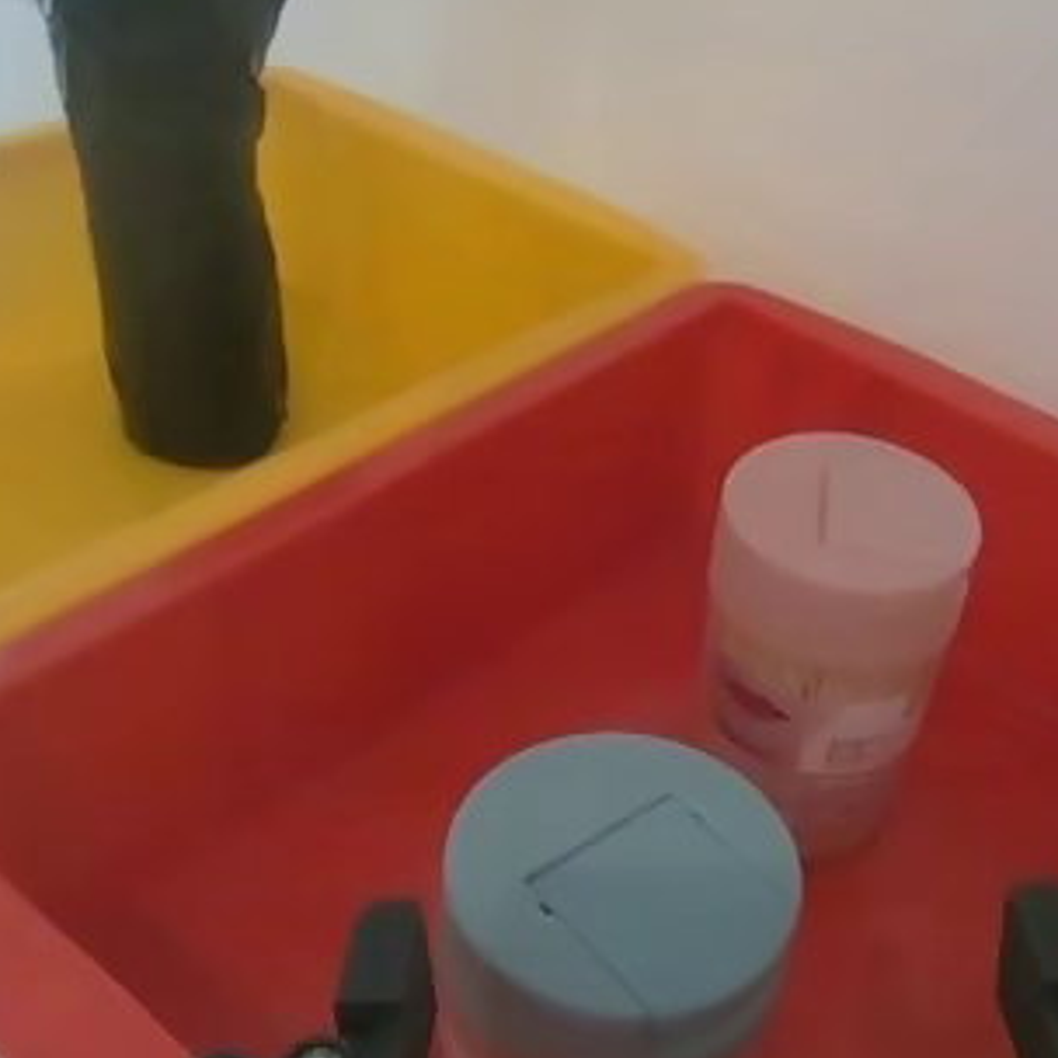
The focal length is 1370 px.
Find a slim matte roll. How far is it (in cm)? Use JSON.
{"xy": [168, 137], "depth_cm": 31.1}
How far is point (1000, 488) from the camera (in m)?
0.325
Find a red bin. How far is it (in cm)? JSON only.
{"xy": [248, 701], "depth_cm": 27.2}
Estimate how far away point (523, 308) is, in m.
0.400
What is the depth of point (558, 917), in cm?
18.4
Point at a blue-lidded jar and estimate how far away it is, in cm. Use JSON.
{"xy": [617, 906], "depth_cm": 18.6}
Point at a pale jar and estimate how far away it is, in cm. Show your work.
Pixel: (843, 607)
Edges: (708, 606), (938, 673)
Size in the image = √((938 - 708)² + (673 - 606)²) = 240 px
Actual size ≈ 4.7 cm
Depth = focal length · actual size / size in the image = 1370 · 4.7 / 240 = 26.8 cm
